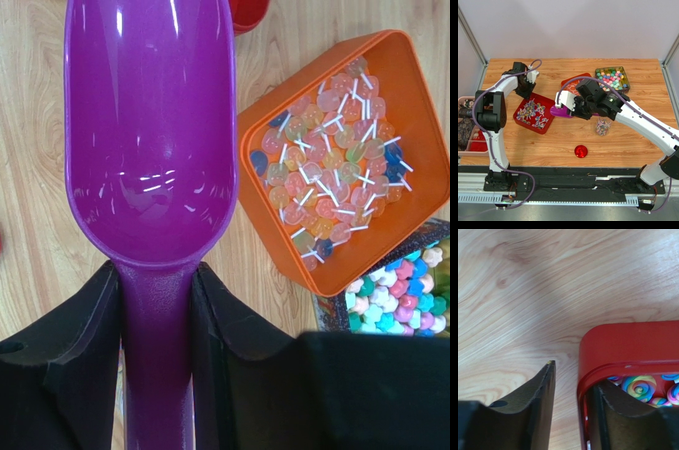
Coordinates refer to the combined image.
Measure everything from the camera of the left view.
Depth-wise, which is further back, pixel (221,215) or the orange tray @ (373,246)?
The orange tray @ (373,246).
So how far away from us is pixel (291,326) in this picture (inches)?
About 18.4 inches.
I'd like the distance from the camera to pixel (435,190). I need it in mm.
About 454 millimetres.
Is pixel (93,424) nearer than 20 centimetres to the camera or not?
Yes.
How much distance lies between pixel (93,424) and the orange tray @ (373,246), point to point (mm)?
About 405 millimetres.
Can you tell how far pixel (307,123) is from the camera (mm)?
About 406 millimetres.
